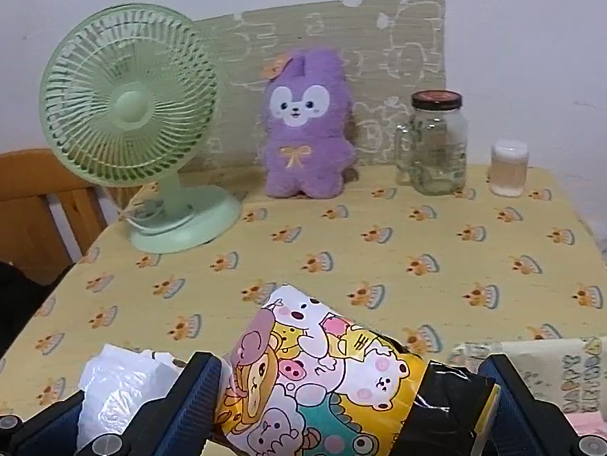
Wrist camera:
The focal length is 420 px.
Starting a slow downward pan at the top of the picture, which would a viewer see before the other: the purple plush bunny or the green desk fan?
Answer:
the green desk fan
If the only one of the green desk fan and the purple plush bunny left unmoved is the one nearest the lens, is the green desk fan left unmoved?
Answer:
yes
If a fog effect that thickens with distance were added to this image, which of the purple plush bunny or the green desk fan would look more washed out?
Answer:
the purple plush bunny
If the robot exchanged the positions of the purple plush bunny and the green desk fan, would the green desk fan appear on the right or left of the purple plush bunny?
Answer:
right
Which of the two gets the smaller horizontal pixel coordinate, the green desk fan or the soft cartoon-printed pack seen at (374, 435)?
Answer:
the green desk fan
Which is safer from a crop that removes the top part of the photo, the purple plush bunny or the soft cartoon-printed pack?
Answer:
the soft cartoon-printed pack
